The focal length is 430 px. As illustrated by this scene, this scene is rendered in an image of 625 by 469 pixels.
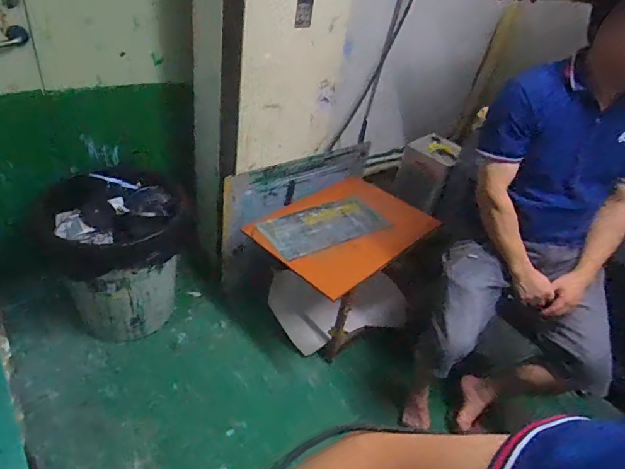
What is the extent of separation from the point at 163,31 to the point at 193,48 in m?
0.13

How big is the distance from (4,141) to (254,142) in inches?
37.74

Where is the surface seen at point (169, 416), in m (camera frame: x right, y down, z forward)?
(-0.518, 0.656, 1.496)

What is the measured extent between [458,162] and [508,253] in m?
0.83

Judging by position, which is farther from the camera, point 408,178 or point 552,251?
point 408,178

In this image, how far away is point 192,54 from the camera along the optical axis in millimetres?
1583

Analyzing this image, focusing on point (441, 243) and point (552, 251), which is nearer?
point (552, 251)

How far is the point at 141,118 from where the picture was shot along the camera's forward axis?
5.619 ft

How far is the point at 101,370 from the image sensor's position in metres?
1.53

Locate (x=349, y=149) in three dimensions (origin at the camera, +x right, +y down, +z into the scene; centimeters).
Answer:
(16.5, -39.2, 199.9)

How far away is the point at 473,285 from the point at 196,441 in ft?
3.34

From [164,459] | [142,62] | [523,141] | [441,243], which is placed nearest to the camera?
[523,141]

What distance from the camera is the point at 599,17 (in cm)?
117.8

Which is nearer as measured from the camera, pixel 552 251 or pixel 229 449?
pixel 552 251

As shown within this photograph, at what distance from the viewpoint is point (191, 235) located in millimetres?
1904

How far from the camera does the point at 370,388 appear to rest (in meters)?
1.67

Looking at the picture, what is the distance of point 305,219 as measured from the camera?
1698 mm

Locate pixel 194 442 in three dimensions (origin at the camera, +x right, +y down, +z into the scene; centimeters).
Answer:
(-39.8, 69.7, 140.0)

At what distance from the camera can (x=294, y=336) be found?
67.99 inches

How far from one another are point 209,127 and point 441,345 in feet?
3.75

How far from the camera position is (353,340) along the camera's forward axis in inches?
66.81

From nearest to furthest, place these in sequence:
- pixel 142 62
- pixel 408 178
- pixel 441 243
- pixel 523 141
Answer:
pixel 523 141
pixel 142 62
pixel 441 243
pixel 408 178

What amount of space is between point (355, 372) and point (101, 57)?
61.39 inches
